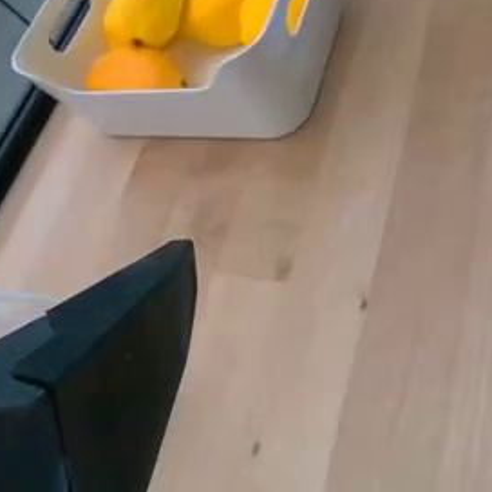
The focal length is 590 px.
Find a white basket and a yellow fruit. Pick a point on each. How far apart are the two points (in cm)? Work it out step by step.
White basket: at (248, 96), depth ≈ 33.4 cm
Yellow fruit: at (143, 8), depth ≈ 38.4 cm
Gap across the image ≈ 9.8 cm
Depth gap = 38.4 − 33.4 = 5.0 cm
Total distance = √(gap across the image² + depth gap²) = √(9.8² + 5.0²) = 11.0 cm
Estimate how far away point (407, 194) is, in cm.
31.6
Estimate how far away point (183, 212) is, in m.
0.368
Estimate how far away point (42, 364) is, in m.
0.062
